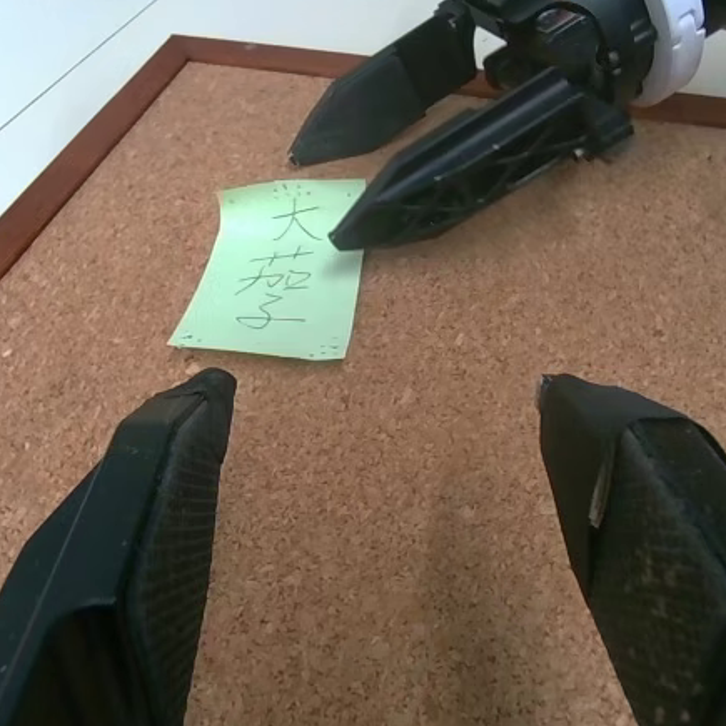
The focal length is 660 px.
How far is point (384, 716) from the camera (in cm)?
12.8
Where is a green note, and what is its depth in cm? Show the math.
Pixel: (277, 292)
Endpoints: (211, 257), (359, 272)
Size in pixels = √((359 - 211)² + (272 - 257)²) = 149 px
Physical size ≈ 4.8 cm
Depth = focal length · physical size / size in pixels = 660 · 4.8 / 149 = 21.3 cm
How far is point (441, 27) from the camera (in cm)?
22.3
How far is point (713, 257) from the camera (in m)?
0.201
